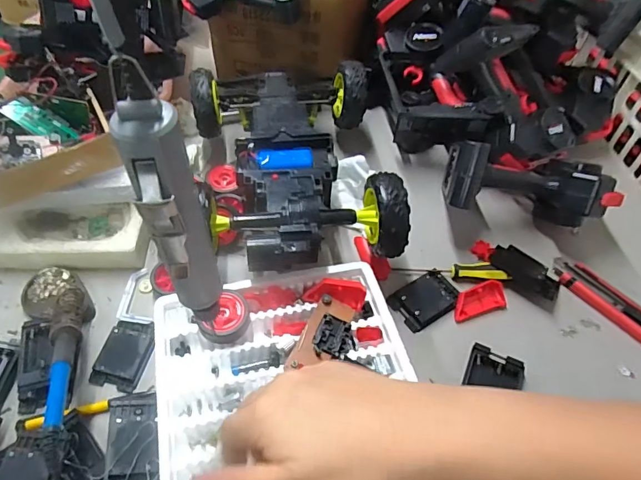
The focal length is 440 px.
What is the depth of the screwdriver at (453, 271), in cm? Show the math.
Edge pixels: (392, 269), (506, 272)
Physical size across the view ≈ 14.0 cm
Size in the image = √((506 − 392)² + (272 − 269)²) = 114 px
Distance from the camera = focal length × physical size / size in the image = 440 × 14.0 / 114 = 54.0 cm
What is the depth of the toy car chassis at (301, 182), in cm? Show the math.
Edge pixels: (204, 192), (408, 193)
Physical size across the view ≈ 26.0 cm
Size in the image = √((408 − 204)² + (193 − 192)²) = 204 px
Distance from the camera = focal length × physical size / size in the image = 440 × 26.0 / 204 = 56.1 cm
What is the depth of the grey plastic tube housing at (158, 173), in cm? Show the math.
Edge pixels: (119, 56), (213, 318)
Physical size across the view ≈ 16.5 cm
Size in the image = √((213 − 119)² + (318 − 56)²) = 278 px
Distance from the camera = focal length × physical size / size in the image = 440 × 16.5 / 278 = 26.1 cm
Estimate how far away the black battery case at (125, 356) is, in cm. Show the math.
Edge pixels: (151, 321), (117, 390)
Physical size across the view ≈ 8.5 cm
Size in the image = √((151 − 117)² + (390 − 321)²) = 77 px
Distance from the camera = focal length × physical size / size in the image = 440 × 8.5 / 77 = 48.6 cm
